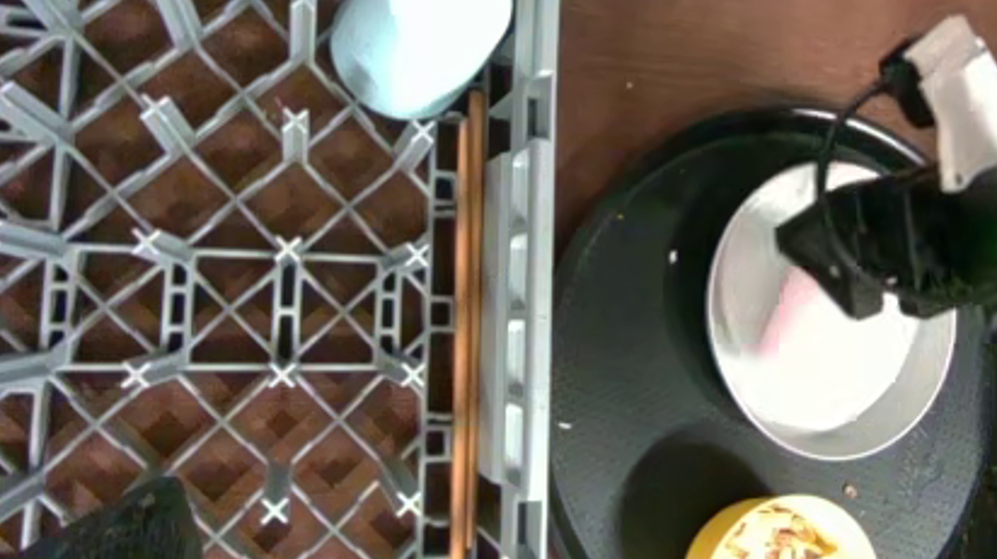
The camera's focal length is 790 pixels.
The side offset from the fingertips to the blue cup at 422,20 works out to 7.1 cm left.
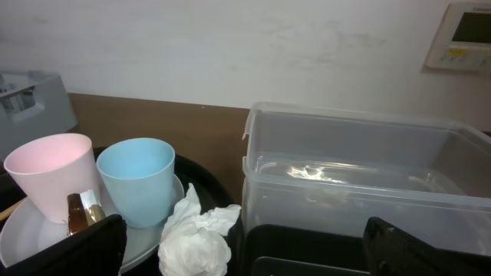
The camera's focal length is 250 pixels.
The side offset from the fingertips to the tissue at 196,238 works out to 4.4 cm left.
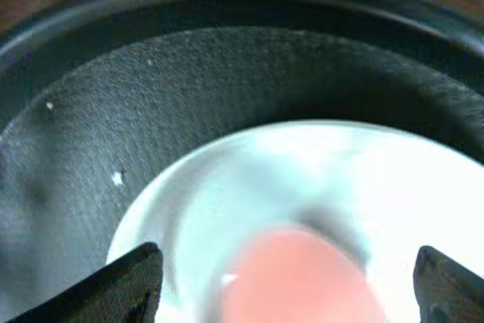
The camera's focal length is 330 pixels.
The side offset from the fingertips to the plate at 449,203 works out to 6.1 cm right.
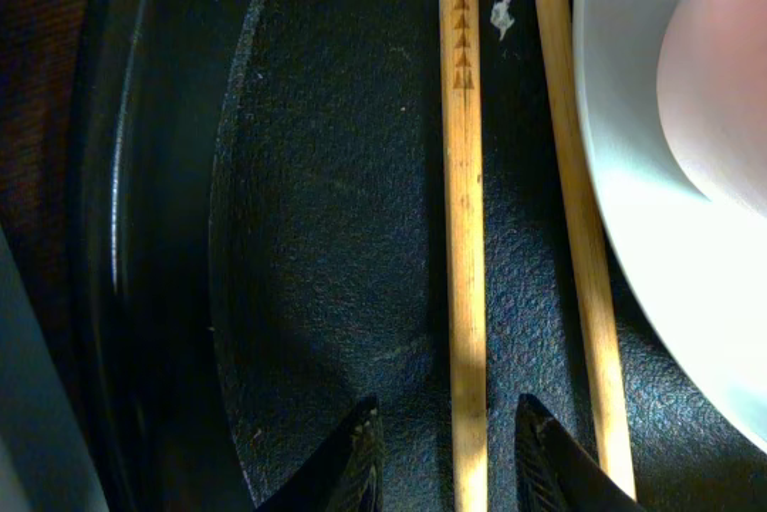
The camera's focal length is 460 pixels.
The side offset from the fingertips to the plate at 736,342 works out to 6.2 cm right.
